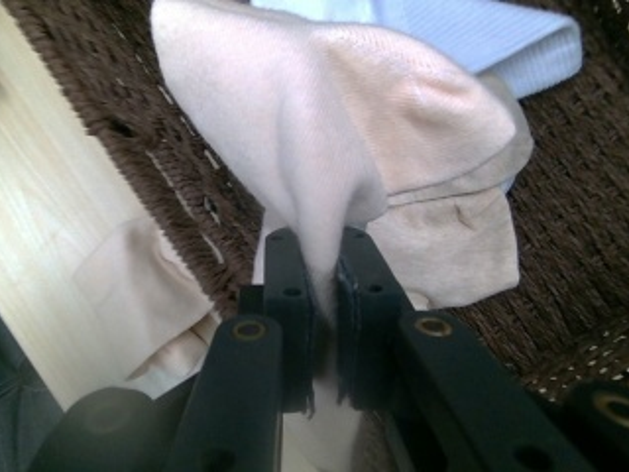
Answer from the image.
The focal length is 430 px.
camera-to-spot at pixel (36, 203) distance	287 mm.
direct distance the spot at pixel (134, 319)–the spot at pixel (545, 347)	264 mm.
depth of the spot at pixel (171, 301)	283 mm.
real distance the spot at pixel (171, 301) to the spot at pixel (36, 203)	122 mm.
the spot at pixel (142, 325) to the spot at pixel (284, 44) dist	253 mm.
measured depth of the spot at pixel (254, 435)	50 mm.
the spot at pixel (142, 325) depth	286 mm.
distance camera to the spot at pixel (134, 319)	286 mm.
